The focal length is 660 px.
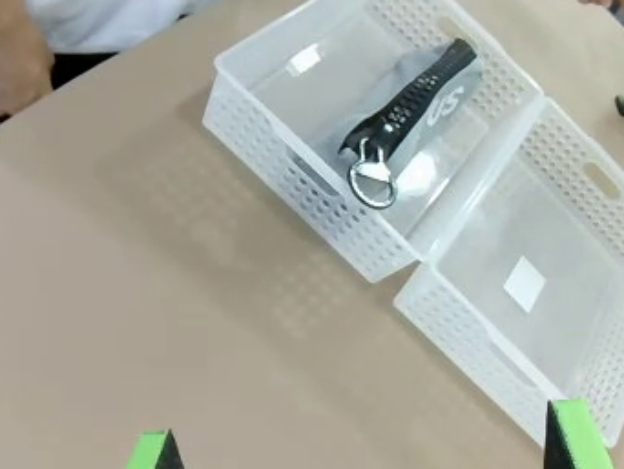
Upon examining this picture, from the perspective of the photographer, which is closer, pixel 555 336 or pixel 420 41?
pixel 555 336

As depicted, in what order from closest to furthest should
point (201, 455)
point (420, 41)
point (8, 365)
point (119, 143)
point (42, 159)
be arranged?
point (8, 365) < point (201, 455) < point (42, 159) < point (119, 143) < point (420, 41)

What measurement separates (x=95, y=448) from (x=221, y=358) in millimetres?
108

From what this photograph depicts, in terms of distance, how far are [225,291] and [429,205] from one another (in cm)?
22.0

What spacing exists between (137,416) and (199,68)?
30.0cm

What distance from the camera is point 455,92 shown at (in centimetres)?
57.8

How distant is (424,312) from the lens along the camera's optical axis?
50.9 cm

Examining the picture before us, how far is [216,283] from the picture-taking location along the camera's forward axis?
0.470 metres

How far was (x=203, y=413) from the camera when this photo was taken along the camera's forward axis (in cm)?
42.3

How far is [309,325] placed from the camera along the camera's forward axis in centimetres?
48.7

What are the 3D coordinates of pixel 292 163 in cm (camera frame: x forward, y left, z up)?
(48.3, 1.4, 5.2)

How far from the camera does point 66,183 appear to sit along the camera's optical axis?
0.453 meters

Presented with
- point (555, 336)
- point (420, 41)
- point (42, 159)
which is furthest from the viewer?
point (420, 41)

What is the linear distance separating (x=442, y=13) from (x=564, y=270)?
290 mm

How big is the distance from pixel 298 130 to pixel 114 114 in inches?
6.24

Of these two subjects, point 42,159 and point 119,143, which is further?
point 119,143

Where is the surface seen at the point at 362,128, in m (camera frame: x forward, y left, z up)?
(0.495, -0.038, 0.080)

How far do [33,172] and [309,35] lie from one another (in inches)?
10.94

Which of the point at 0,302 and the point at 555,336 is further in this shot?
the point at 555,336

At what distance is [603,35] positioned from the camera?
3.078ft

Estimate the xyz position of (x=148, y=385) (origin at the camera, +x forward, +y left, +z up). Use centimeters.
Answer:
(41.6, 10.7, -9.9)

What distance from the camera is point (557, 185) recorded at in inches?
26.78

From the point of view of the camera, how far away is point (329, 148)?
0.569 m
